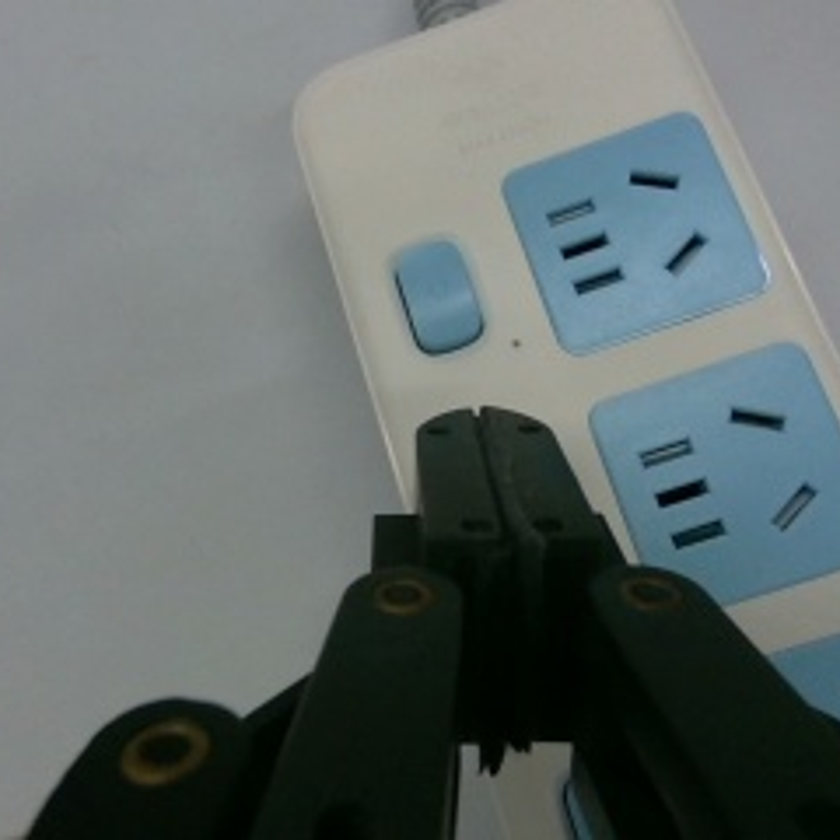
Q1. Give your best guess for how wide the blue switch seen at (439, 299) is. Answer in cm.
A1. 1.1 cm.

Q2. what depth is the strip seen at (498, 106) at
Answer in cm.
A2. 13.1 cm.

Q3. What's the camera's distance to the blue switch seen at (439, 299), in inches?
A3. 4.9 in.

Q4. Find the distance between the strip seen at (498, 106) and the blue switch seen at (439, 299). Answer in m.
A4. 0.037 m.

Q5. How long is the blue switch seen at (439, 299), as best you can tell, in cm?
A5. 1.9 cm.

